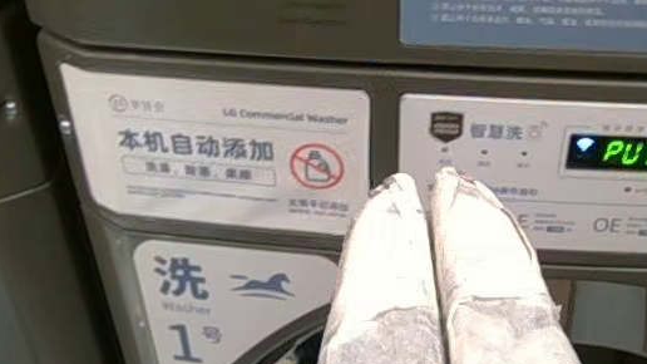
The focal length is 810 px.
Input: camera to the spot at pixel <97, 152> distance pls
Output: 55 centimetres.
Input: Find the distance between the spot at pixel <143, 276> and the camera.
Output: 60 centimetres.
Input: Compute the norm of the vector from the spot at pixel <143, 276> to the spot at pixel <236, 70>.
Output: 19 centimetres.
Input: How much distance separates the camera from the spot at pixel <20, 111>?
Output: 59 centimetres.
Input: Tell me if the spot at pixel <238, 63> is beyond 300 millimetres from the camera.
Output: Yes.
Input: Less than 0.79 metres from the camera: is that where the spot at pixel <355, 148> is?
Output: Yes.
